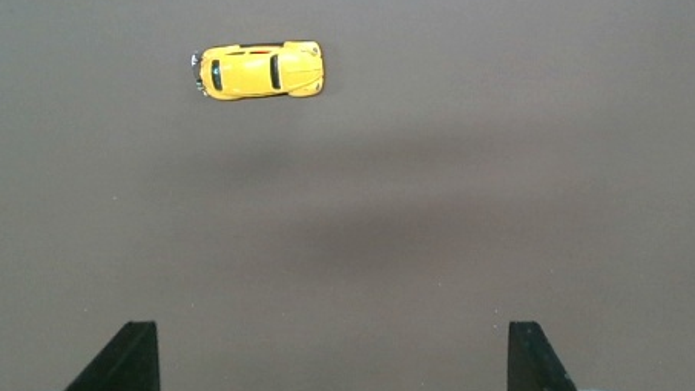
TCP to the car along tool axis	13.3in
left/right shift for the car	Left 3.3in
gripper line to the car, vertical (wrist cam)	Up 2.5in
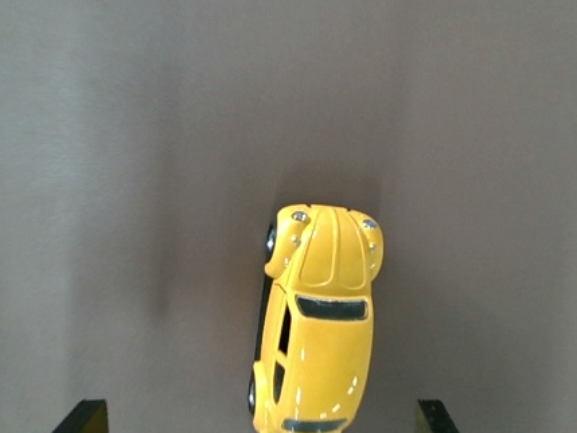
TCP to the car at <314, 330> along tool axis	1.4in
left/right shift for the car at <314, 330>	Right 0.7in
gripper line to the car at <314, 330>, vertical (wrist cam)	Up 0.6in
